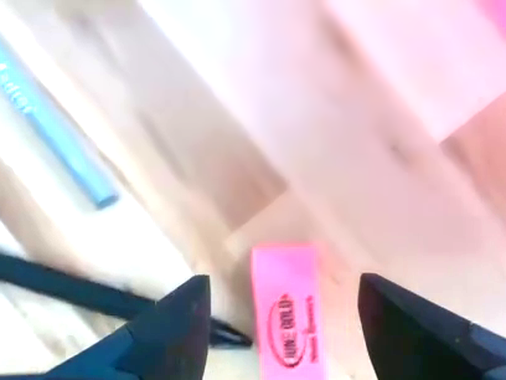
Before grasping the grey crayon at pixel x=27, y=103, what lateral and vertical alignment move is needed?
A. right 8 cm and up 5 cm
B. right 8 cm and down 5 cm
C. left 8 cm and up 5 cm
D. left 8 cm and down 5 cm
C
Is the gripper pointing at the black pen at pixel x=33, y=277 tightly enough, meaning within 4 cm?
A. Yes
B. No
B
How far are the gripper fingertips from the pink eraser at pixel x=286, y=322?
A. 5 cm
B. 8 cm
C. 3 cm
C
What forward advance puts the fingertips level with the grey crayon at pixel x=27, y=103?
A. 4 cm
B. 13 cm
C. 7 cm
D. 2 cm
A
